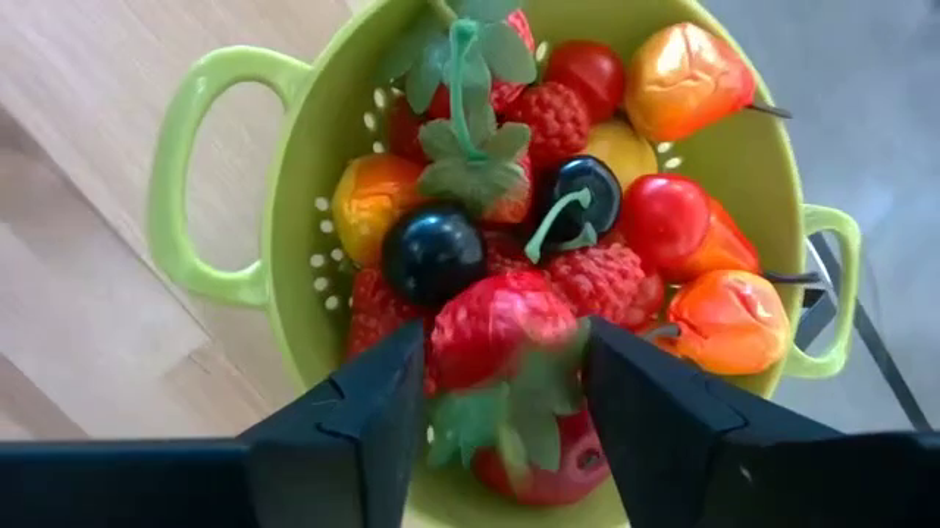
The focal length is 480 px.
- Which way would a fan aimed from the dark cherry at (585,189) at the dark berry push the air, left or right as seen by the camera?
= left
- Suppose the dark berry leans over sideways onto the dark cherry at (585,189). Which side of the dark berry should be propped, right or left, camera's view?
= right
